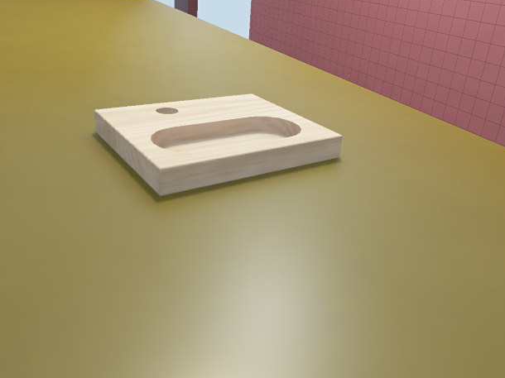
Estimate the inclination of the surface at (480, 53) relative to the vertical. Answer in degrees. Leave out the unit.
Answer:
0
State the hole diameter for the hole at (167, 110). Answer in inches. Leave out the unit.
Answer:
0.6
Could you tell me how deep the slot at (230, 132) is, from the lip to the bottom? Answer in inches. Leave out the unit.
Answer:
0.4
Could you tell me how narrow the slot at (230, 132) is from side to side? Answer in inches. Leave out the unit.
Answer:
1.6
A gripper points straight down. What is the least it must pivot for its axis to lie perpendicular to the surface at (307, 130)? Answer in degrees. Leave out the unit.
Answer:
0
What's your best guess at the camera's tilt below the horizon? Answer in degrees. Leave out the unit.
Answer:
26
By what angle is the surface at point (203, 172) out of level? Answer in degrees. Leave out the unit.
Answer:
90
